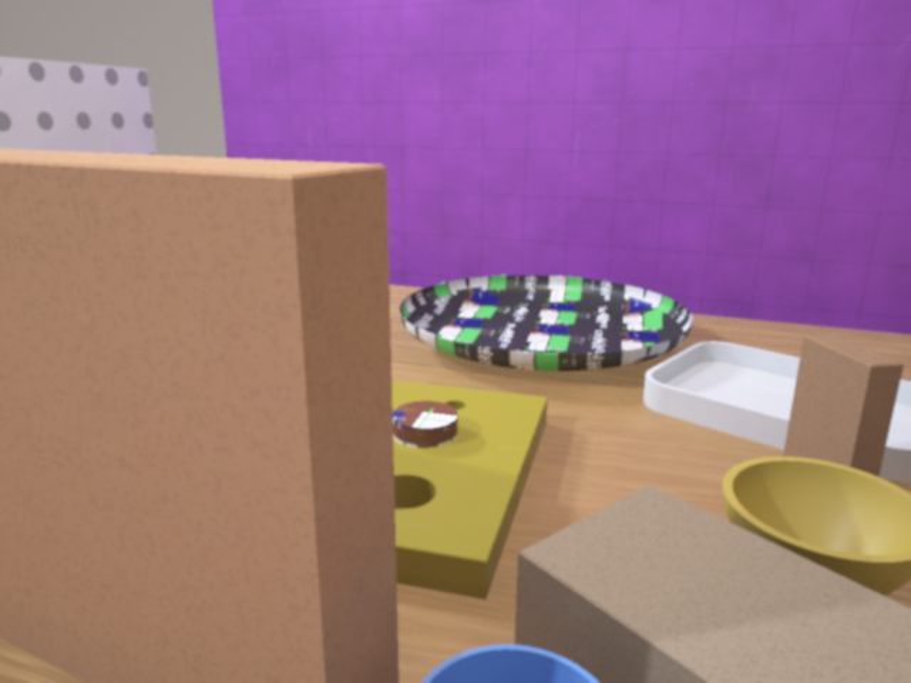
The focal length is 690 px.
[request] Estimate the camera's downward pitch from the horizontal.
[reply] ~18 deg
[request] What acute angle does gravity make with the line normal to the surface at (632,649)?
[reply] ~90 deg
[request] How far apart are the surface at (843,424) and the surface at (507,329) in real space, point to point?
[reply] ~12.6 in
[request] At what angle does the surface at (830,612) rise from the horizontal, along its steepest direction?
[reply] ~0 deg
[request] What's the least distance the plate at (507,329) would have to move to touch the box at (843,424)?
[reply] ~5.4 in
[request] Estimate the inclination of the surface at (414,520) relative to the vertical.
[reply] ~90 deg
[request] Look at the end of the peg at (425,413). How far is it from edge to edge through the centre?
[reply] ~1.5 in
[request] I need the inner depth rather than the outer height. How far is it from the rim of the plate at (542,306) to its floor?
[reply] ~0.9 in
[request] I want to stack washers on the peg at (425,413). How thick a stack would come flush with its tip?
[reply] ~0.5 in
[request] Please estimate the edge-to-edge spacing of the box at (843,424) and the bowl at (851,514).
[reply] ~1.0 in
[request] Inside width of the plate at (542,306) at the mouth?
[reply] ~10.0 in
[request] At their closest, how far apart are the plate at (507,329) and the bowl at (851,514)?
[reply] ~7.1 in
